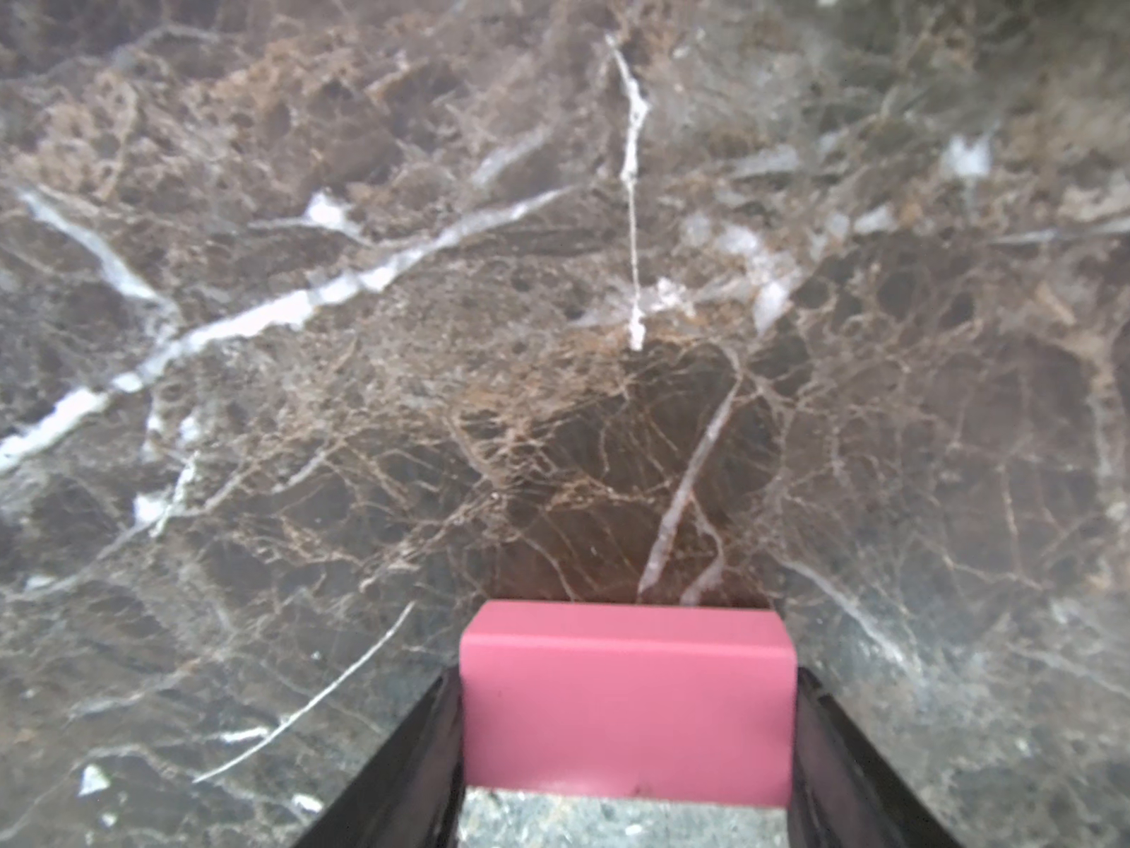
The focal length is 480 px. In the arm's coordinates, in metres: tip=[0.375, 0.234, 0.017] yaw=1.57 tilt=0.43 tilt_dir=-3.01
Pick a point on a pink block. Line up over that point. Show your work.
Pink block: pixel (616, 699)
Spot straight below the gripper: (625, 696)
Gap right in the picture ≈ -0.001 m
Gap up in the picture ≈ 0.005 m
Picture right, in the arm's axes = (cos(yaw), sin(yaw)) = (cos(1.57), sin(1.57)) = (0.001, 1.000)
Picture up, in the arm's axes = (-sin(yaw), cos(yaw)) = (-1.000, 0.001)
Move = gap right * picture right + gap up * picture up = -0.001 * (0.001, 1.000) + 0.005 * (-1.000, 0.001) = (-0.005, -0.001) m
New position = tip + move = (0.375, 0.234) + (-0.005, -0.001) = (0.370, 0.233) m
Distance to move = sqrt((-0.005)^2 + (-0.001)^2) = 0.005 m
Lined up before moving (within 0.02 m)? 0.005 < 0.02, so yes
